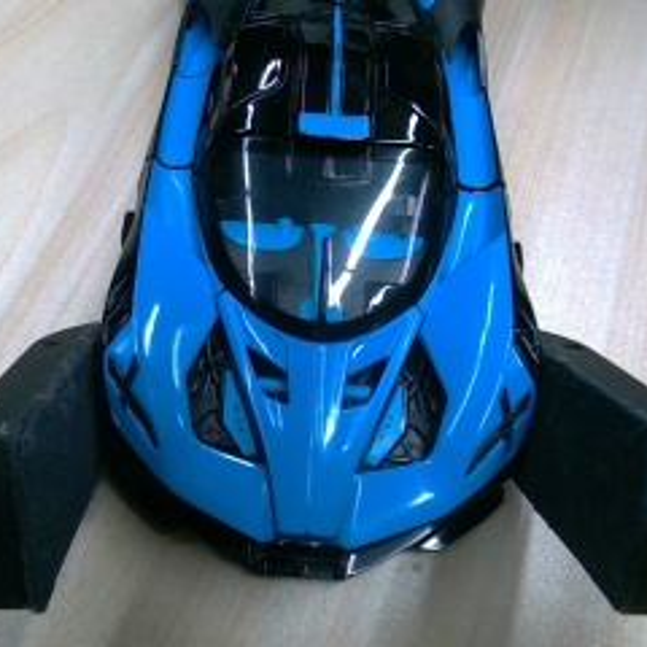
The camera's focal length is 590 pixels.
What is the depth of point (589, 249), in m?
0.125
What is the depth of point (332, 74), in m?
0.091
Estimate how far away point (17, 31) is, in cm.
15.4
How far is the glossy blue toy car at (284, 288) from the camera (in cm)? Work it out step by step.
Actual size ≈ 6.0 cm
Edges: (111, 288), (521, 288)
Apparent size = 521 - 111 = 410 px
Depth = focal length * actual size / apparent size = 590 * 6.0 / 410 = 8.6 cm
